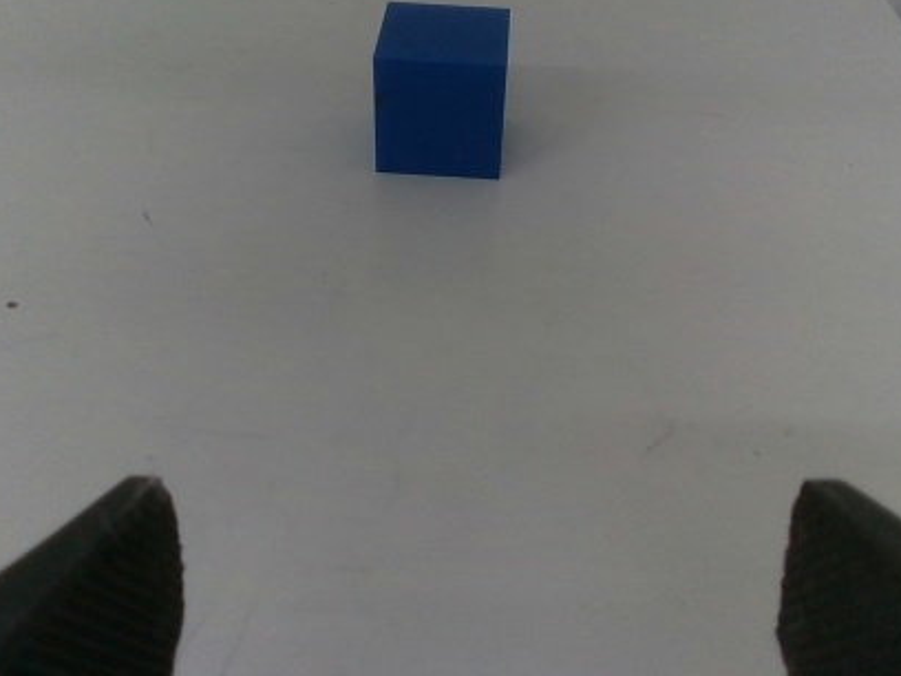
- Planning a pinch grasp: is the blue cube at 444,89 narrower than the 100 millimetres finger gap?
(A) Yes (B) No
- (A) Yes
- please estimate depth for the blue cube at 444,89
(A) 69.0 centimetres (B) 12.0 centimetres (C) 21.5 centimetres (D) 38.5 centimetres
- (D) 38.5 centimetres
